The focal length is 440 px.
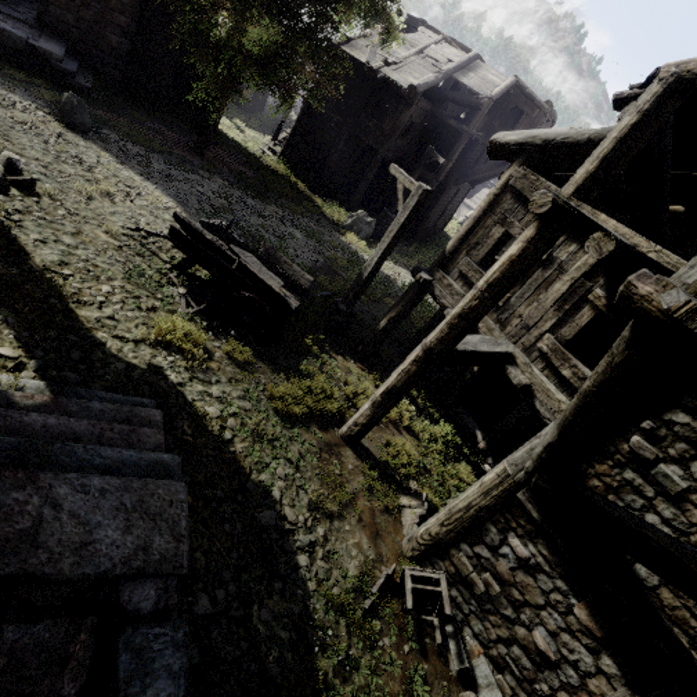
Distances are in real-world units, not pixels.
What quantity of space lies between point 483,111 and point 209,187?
47.6ft

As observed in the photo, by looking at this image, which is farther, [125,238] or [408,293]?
[408,293]

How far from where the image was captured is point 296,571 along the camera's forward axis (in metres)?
5.74

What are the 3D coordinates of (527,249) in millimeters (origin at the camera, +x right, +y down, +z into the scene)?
(2438, -1372, 6213)

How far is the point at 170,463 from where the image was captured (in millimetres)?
4467

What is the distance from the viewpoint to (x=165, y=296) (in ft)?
28.0

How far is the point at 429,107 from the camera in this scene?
877 inches

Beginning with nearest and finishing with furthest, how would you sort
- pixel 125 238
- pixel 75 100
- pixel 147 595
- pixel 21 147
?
pixel 147 595 → pixel 125 238 → pixel 21 147 → pixel 75 100

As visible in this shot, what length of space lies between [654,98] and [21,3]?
24.4 meters

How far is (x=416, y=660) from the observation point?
591 cm

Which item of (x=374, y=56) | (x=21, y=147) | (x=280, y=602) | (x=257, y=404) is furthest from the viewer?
(x=374, y=56)

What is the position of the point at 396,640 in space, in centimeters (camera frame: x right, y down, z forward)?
(58, 371, 593)

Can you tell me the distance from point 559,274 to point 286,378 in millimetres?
5538

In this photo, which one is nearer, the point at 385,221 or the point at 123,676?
the point at 123,676

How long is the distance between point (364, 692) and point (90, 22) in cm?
2291

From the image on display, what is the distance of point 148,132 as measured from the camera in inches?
660

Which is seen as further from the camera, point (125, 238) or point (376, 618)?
point (125, 238)

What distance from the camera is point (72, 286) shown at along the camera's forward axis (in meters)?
7.20

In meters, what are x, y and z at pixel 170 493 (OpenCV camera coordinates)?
(-1.60, 1.29, 3.94)

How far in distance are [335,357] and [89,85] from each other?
15.3m

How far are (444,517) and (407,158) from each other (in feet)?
70.0

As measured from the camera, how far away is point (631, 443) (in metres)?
5.27

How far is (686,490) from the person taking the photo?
4998mm
